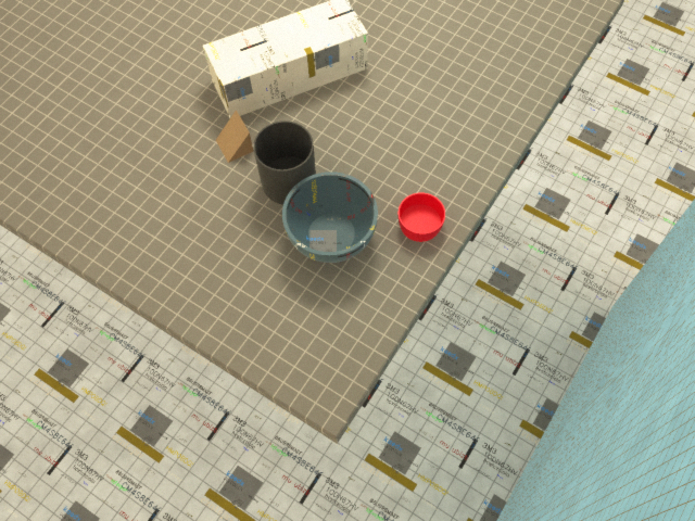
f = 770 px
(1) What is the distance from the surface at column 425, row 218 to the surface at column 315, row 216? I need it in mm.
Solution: 144 mm.
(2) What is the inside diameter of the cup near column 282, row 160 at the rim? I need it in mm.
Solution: 71 mm.
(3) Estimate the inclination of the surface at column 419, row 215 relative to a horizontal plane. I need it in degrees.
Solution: 0°.
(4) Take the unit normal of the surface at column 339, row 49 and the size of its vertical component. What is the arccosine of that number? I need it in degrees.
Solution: 89°.
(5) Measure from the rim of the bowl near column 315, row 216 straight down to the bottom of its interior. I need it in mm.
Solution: 56 mm.
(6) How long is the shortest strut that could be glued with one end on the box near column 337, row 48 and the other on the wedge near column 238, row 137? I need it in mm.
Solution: 21 mm.
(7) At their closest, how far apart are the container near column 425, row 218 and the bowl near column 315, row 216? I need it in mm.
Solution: 31 mm.
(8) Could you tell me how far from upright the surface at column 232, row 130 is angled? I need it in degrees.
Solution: 41°.
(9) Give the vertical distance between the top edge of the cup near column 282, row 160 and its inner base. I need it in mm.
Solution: 78 mm.
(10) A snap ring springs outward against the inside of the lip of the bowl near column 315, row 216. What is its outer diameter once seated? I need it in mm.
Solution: 109 mm.
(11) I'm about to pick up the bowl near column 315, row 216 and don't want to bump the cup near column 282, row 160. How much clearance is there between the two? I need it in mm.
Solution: 5 mm.
